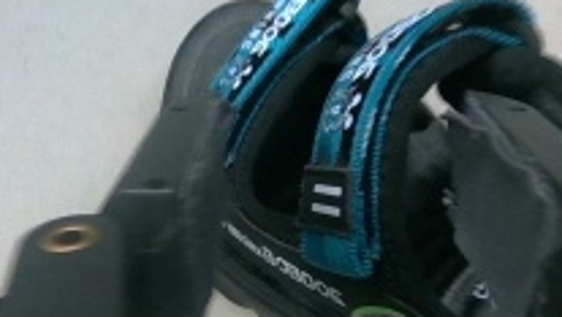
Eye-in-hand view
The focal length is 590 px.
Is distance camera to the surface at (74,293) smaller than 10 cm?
yes
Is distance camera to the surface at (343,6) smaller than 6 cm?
no
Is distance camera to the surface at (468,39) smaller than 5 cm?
no
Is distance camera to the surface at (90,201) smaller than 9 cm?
no
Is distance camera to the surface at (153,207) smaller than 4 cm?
no
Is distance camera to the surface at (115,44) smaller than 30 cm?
yes
